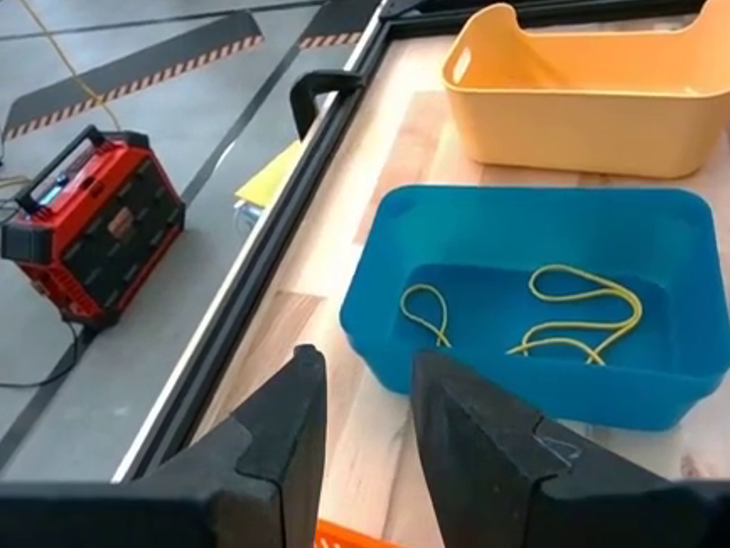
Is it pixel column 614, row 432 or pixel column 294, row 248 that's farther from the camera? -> pixel column 294, row 248
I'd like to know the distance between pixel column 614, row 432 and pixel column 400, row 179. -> about 10.4 inches
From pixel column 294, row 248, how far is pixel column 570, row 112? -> about 9.0 inches
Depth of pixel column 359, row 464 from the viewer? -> about 12.4 inches
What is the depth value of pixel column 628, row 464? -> about 2.5 inches
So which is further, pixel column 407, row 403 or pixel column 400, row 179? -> pixel column 400, row 179
